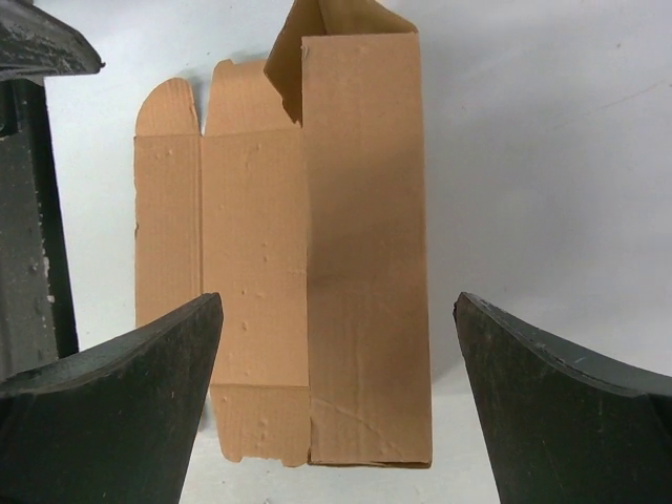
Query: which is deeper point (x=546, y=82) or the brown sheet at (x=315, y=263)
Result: point (x=546, y=82)
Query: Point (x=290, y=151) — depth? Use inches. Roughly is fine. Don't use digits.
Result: eleven inches
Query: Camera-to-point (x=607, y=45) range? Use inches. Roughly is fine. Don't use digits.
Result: nine inches
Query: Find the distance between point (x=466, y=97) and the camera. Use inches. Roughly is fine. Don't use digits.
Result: ten inches
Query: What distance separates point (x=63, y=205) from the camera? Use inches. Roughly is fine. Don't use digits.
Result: twelve inches
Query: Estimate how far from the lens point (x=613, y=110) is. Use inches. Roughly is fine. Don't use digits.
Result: nine inches
